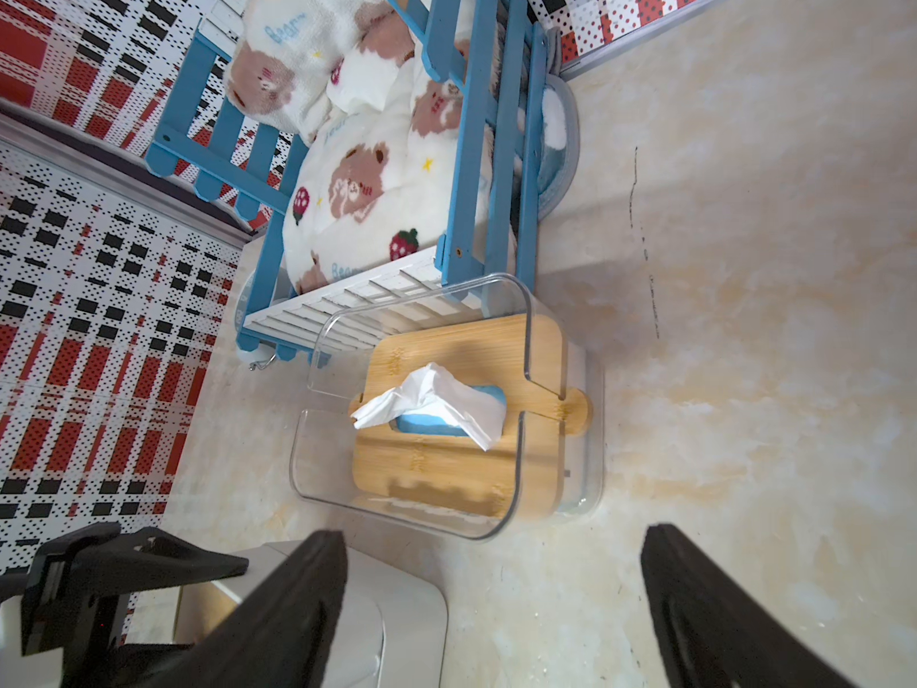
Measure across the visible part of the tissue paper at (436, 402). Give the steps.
True size ≈ 7.5 cm
Edges: (383, 393), (505, 414)
Size in pixels = √((505 - 383)² + (414 - 393)²) = 124 px
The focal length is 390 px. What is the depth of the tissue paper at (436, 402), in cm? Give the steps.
Depth = focal length · true size / size in pixels = 390 · 7.5 / 124 = 23.6 cm
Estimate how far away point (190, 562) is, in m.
0.25
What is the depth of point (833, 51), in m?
0.24
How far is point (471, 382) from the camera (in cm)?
24.6
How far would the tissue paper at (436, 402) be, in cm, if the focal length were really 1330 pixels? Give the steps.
Depth = focal length · true size / size in pixels = 1330 · 7.5 / 124 = 80.4 cm
